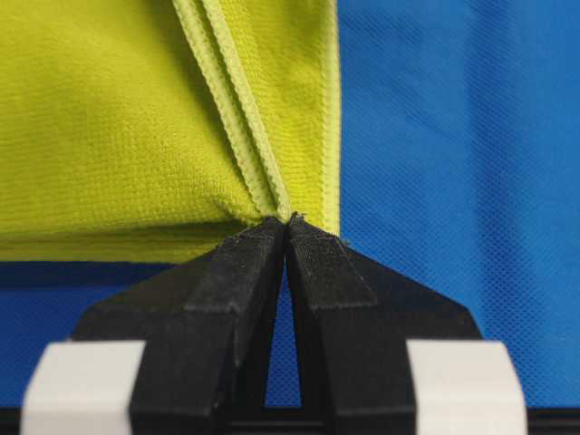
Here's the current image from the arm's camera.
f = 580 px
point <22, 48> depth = 171 millimeters
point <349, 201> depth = 161 millimeters
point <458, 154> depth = 164 millimeters
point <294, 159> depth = 168 millimeters
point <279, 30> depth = 174 millimeters
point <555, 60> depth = 169 millimeters
